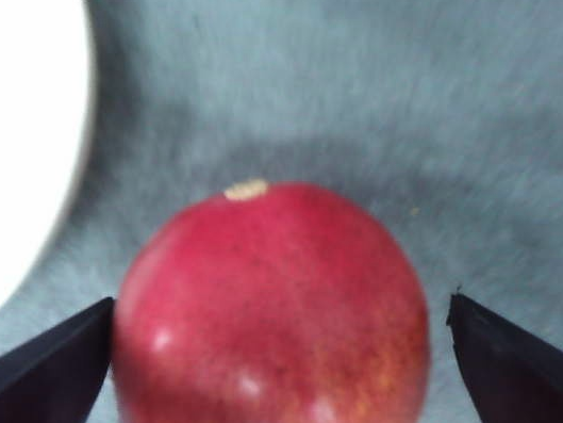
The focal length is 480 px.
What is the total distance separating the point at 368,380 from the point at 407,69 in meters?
0.10

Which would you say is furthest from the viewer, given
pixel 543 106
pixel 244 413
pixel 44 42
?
pixel 44 42

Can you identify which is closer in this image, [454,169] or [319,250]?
[319,250]

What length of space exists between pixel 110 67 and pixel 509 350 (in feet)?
0.49

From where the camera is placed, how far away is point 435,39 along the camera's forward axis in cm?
14.7

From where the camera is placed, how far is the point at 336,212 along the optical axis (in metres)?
0.10

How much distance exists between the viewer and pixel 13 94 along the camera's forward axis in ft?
0.56

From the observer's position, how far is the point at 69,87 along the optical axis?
0.16 meters

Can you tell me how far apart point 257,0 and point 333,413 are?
12.8 cm

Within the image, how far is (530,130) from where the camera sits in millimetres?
143

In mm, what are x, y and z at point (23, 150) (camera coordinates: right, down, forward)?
(-89, -21, 168)

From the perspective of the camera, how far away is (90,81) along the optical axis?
0.15 m

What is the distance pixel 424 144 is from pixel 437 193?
0.052 feet

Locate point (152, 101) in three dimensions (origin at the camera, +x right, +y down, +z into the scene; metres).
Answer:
(-0.044, -0.038, 0.165)

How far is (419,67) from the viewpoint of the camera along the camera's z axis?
148 mm

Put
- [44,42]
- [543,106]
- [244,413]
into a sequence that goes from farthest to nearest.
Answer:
[44,42]
[543,106]
[244,413]

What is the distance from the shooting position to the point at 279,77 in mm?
156

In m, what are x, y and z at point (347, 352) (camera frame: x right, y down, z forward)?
(0.012, 0.025, 0.087)

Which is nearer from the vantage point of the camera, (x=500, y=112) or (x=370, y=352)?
(x=370, y=352)

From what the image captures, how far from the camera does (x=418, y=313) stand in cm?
10.1

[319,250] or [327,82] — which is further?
[327,82]

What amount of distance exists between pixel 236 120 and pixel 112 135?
0.148 ft

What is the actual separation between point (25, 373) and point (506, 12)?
15.3 cm
